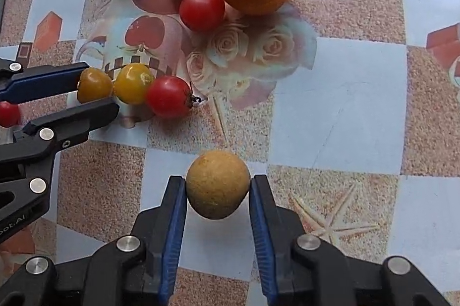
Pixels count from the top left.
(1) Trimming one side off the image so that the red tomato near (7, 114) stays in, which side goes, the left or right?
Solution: right
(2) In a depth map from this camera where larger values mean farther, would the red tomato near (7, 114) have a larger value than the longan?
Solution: yes
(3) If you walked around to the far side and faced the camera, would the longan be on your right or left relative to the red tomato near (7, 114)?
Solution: left
